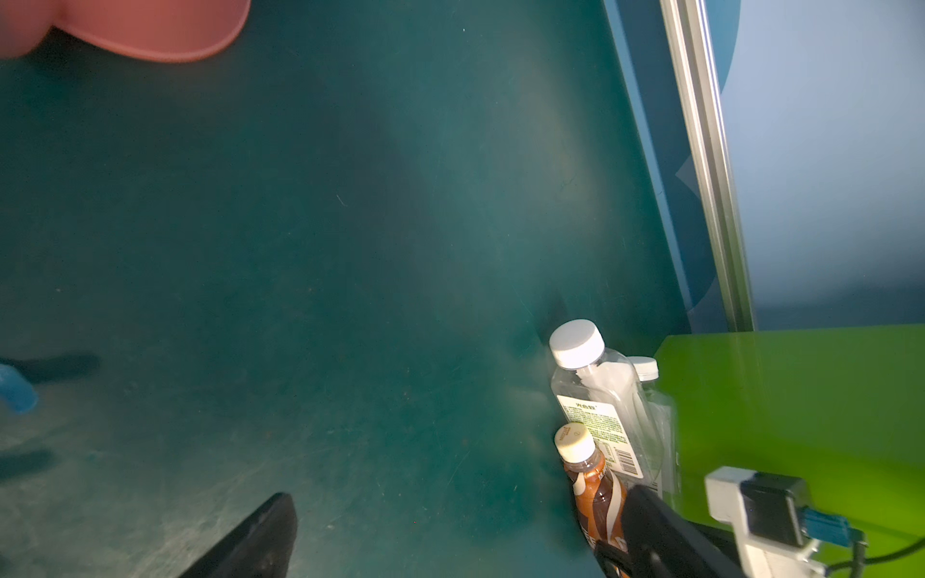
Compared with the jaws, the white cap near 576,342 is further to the right in the image.
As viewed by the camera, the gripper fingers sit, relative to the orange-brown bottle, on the left.
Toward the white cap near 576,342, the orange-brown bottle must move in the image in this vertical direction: up.
